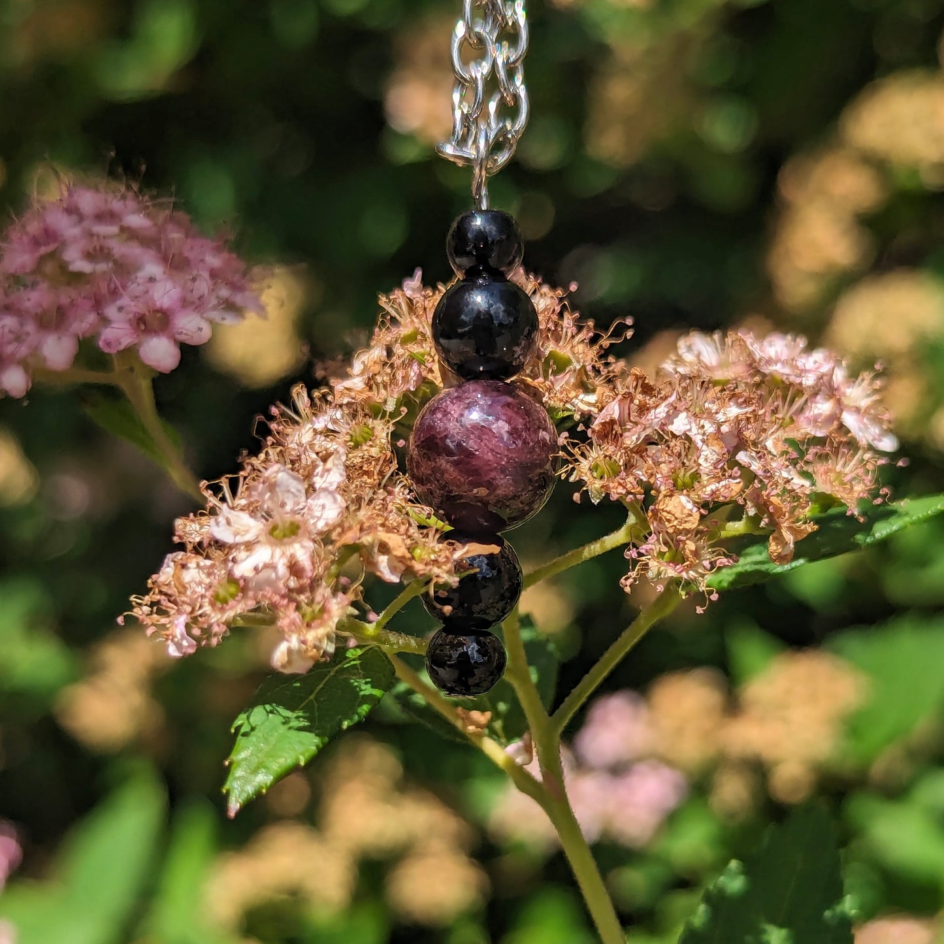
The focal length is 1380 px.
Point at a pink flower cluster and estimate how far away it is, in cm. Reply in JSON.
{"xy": [733, 450], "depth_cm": 10.1}
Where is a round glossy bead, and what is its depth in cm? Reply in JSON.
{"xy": [483, 456], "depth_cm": 9.3}
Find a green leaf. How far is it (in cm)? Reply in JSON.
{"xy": [302, 718], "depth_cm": 9.8}
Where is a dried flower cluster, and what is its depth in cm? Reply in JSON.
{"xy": [615, 451], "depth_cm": 9.9}
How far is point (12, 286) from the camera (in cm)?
11.7
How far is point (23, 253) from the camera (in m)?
0.115
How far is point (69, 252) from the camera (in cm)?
11.3
